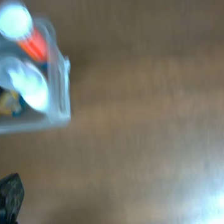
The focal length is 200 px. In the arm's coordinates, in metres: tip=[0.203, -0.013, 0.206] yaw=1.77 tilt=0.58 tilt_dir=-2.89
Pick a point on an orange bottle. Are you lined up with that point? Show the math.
Orange bottle: at (33, 43)
Where the gripper would land: (124, 155)
Gap right in the picture ≈ -0.100 m
Gap up in the picture ≈ 0.127 m
Picture right, in the arm's axes = (cos(yaw), sin(yaw)) = (cos(1.77), sin(1.77)) = (-0.198, 0.980)
Picture up, in the arm's axes = (-sin(yaw), cos(yaw)) = (-0.980, -0.198)
Move = gap right × picture right + gap up × picture up = -0.100 × (-0.198, 0.980) + 0.127 × (-0.980, -0.198) = (-0.105, -0.123) m
New position = tip + move = (0.203, -0.013) + (-0.105, -0.123) = (0.098, -0.136) m
Length of the move = √((-0.105)² + (-0.123)²) = 0.162 m
Lined up (within 0.02 m)? 0.162 ≥ 0.02, so no
